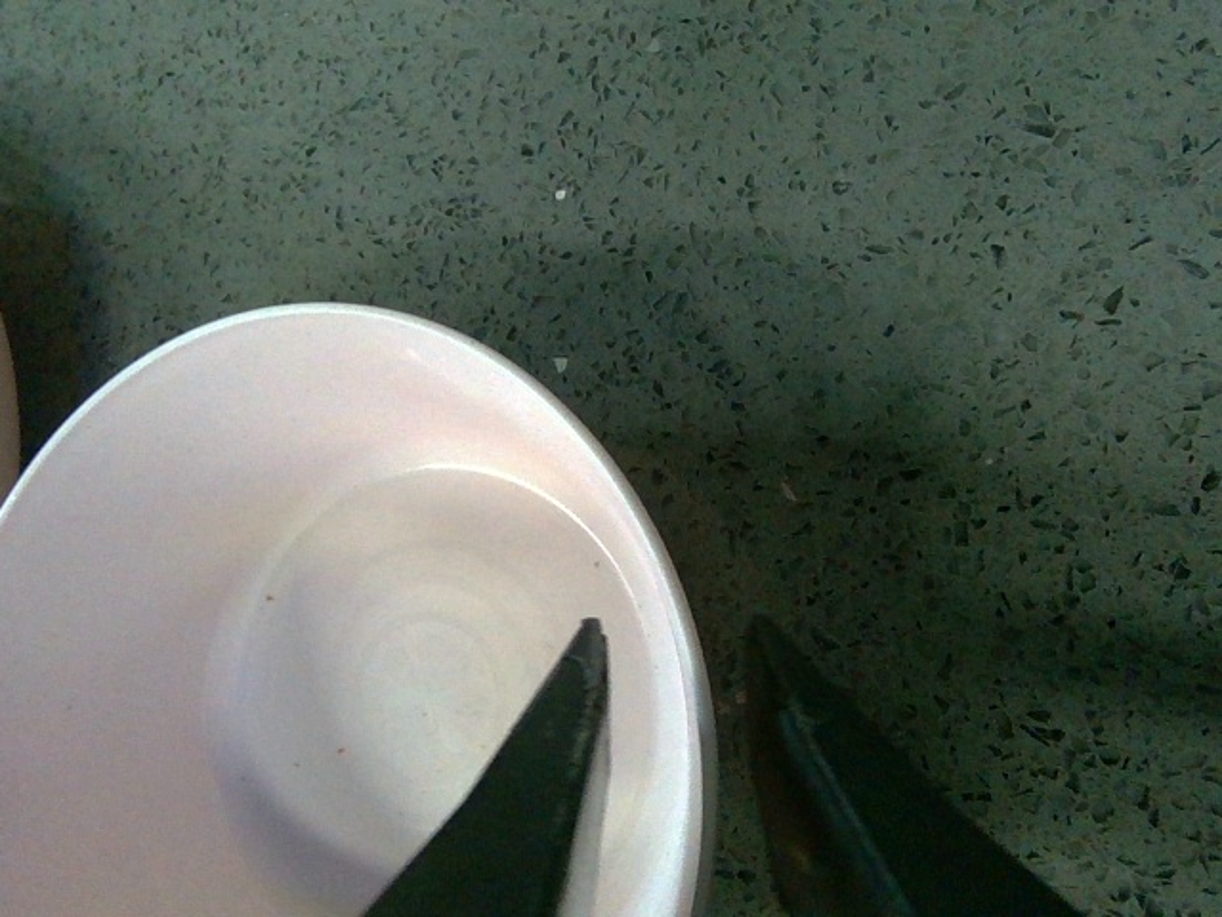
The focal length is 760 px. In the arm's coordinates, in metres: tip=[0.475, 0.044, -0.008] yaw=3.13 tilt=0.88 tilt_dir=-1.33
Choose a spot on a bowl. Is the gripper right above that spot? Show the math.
Bowl: pixel (302, 558)
Going straight down, the gripper lands at: (671, 638)
Gap right in the image ≈ -0.076 m
Gap up in the image ≈ 0.018 m
Image right, in the arm's axes = (cos(yaw), sin(yaw)) = (cos(3.13), sin(3.13)) = (-1.000, 0.012)
Image up, in the arm's axes = (-sin(yaw), cos(yaw)) = (-0.012, -1.000)
Move = gap right * image right + gap up * image up = -0.076 * (-1.000, 0.012) + 0.018 * (-0.012, -1.000) = (0.076, -0.019) m
Target = tip + move = (0.475, 0.044) + (0.076, -0.019) = (0.551, 0.025) m
Distance to move = sqrt(0.076^2 + (-0.019)^2) = 0.078 m
Lined up (within 0.02 m)? 0.078 >= 0.02, so no
